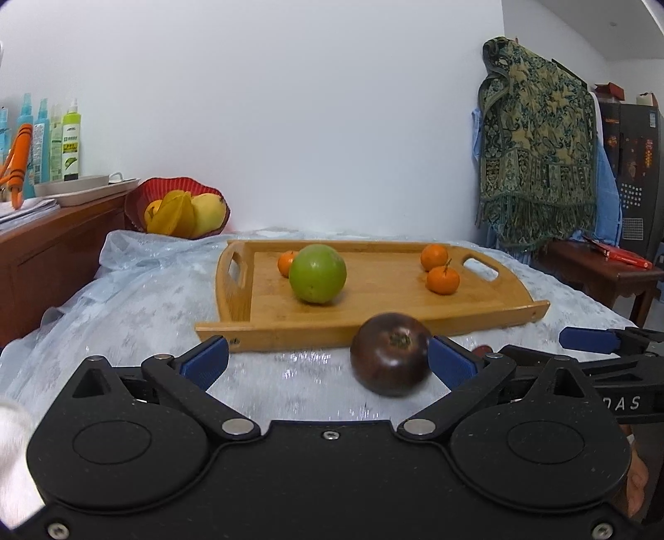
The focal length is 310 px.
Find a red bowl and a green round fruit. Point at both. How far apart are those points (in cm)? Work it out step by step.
Red bowl: pixel (179, 207), depth ≈ 47.2 cm
Green round fruit: pixel (318, 273), depth ≈ 29.5 cm
Offset in the image plane ≈ 26.3 cm
Depth offset = 47.2 − 29.5 = 17.7 cm
Straight-line distance = √(offset in the image plane² + depth offset²) = √(26.3² + 17.7²) = 31.7 cm
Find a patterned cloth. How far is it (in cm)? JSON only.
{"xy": [535, 153], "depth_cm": 73.7}
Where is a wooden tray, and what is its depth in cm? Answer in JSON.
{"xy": [304, 336], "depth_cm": 24.5}
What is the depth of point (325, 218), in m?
0.793
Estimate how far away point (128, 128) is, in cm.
59.9
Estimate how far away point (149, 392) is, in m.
0.081
